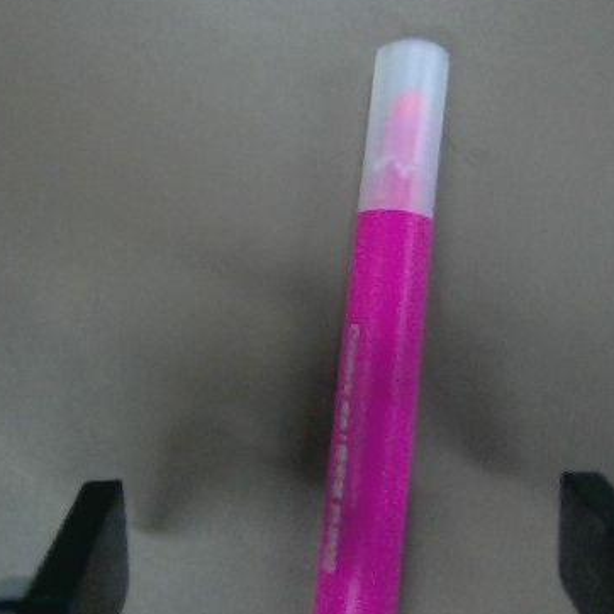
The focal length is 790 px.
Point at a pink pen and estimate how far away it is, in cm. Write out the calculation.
Location: (368, 477)
Endpoints: (343, 330), (420, 337)
Span in pixels = √((420 - 343)² + (337 - 330)²) = 77 px
Real span ≈ 1.5 cm
Distance from the camera = focal length × real span / span in pixels = 790 × 1.5 / 77 = 15.4 cm
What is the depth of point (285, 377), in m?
0.16
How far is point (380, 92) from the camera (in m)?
0.17
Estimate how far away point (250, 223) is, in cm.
16.7
